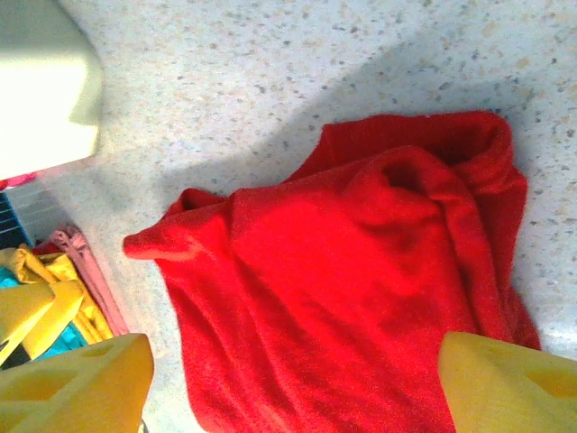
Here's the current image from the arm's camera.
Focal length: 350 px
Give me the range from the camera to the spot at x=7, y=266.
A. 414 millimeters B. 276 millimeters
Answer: A
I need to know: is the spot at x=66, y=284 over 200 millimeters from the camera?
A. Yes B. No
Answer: A
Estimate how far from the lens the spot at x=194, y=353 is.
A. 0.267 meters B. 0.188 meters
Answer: A
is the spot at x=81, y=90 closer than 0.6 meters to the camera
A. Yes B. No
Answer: A
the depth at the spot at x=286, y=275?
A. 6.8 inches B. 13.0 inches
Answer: A
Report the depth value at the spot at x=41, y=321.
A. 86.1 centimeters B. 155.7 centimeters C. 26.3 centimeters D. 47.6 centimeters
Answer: C
